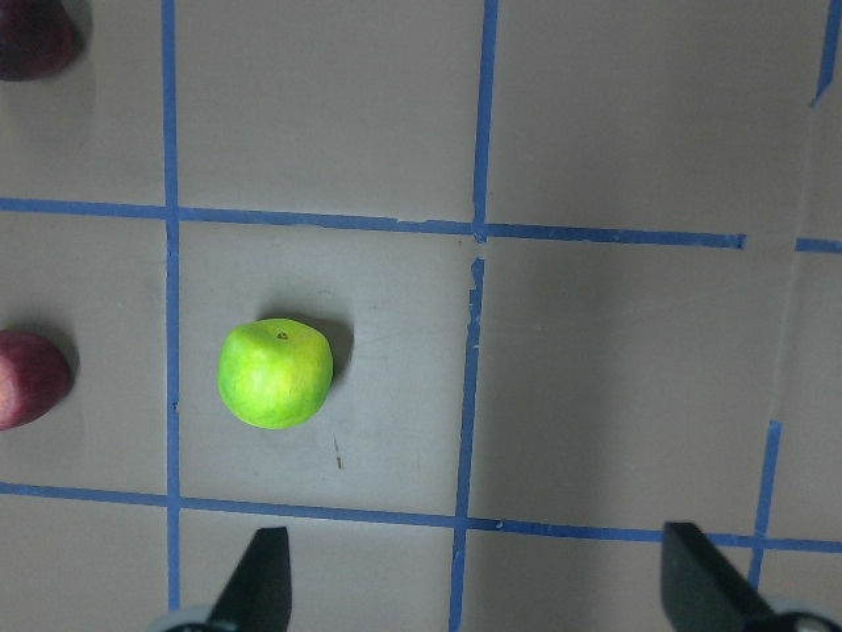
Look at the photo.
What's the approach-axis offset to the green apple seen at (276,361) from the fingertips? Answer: 9.9 inches.
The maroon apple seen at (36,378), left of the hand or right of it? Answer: Left.
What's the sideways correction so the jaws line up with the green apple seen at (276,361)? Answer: Left: 4.5 inches.
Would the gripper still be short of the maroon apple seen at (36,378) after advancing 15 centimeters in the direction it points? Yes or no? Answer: Yes.
